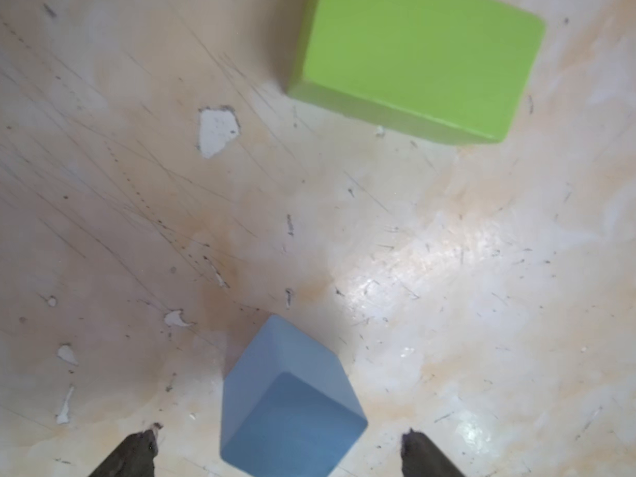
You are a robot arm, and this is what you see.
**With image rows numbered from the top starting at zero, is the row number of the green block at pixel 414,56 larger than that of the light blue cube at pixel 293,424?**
no

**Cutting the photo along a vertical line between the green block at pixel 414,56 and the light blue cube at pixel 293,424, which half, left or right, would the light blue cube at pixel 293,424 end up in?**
left

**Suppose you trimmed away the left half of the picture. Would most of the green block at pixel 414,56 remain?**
yes

